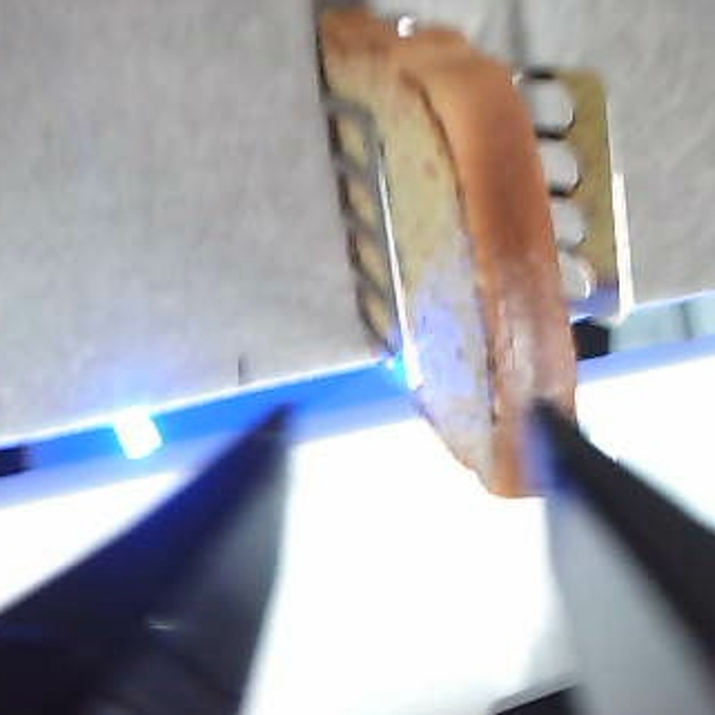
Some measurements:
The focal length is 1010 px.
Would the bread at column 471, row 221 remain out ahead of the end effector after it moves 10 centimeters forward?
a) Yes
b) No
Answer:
b)
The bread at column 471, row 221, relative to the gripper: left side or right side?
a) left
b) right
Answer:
b)
